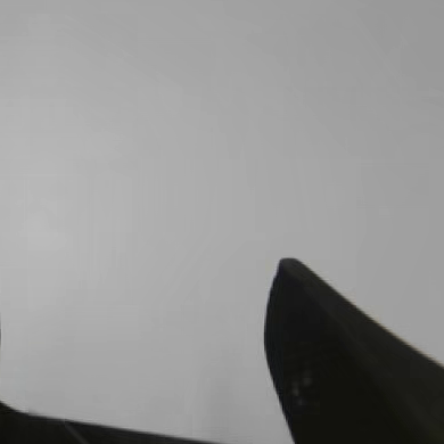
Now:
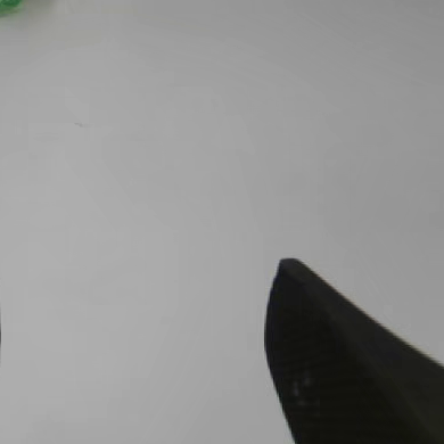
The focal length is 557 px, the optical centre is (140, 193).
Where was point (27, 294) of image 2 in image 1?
[10, 177]
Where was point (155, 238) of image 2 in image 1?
[147, 108]
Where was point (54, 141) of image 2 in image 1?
out of view
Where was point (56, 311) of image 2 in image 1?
[42, 196]
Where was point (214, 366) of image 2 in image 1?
[208, 253]
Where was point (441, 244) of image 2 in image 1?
out of view
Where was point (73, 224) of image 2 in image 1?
[54, 92]
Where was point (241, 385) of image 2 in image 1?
[235, 273]
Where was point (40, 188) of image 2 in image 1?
[13, 44]
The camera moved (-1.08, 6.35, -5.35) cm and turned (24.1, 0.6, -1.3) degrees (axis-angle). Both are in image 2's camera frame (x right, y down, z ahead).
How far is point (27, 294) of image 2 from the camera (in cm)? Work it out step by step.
Same point in image 1: (10, 177)
Lens distortion: small
Without the rotation = (10, 177) rotated by (-24.1, -0.6, 1.3) degrees = (-9, 420)
Shift in y = 420 - 294 = 126 px
Pixels from centre = 420 - 193 = 227 px
Depth = (focal length · move down - pixels from centre · move ahead) / shift = (557 · 6.35 - 227 · (-5.35)) / 126 = (3536.95 - (-1214.45)) / 126 = 4751.4 / 126 = 37.7 cm
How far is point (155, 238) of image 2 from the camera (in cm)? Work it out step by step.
Same point in image 1: (147, 108)
Lens distortion: small
Without the rotation = (147, 108) rotated by (-24.1, -0.6, 1.3) degrees = (140, 347)
Shift in y = 347 - 238 = 109 px
Pixels from centre = 347 - 193 = 154 px
Depth = (focal length · move down - pixels from centre · move ahead) / shift = (557 · 6.35 - 154 · (-5.35)) / 109 = (3536.95 - (-823.9)) / 109 = 4360.85 / 109 = 40.0 cm
